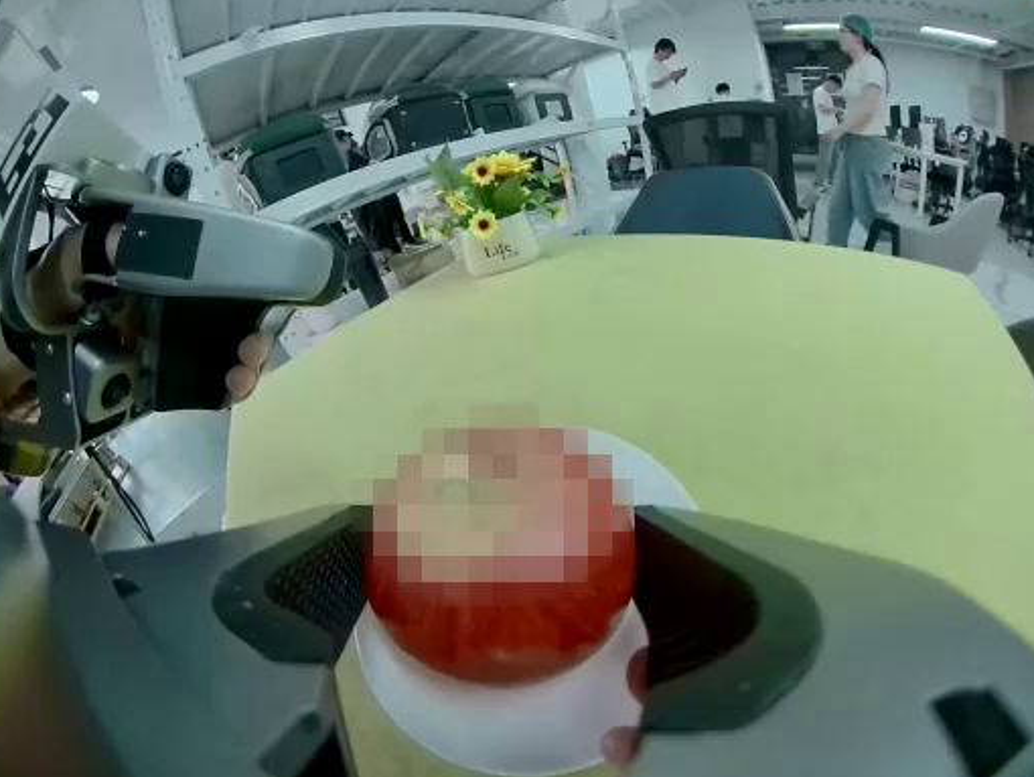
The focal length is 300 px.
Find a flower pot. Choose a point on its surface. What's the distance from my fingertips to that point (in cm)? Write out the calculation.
Where the fingertips would meet: pixel (480, 507), depth ≈ 10.7 cm
Flower pot: pixel (511, 248), depth ≈ 43.4 cm
Ahead = object depth - fingertip depth = 43.4 - 10.7 = 32.7 cm
Right of the fingertips ≈ 2.5 cm
Down from the fingertips ≈ -22.2 cm
Straight-line distance = √(ahead² + right² + down²) = √(32.7² + 2.5² + (-22.2)²) = 39.6 cm
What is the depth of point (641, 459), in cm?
13.0
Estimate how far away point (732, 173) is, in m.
0.48
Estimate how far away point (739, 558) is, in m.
0.04
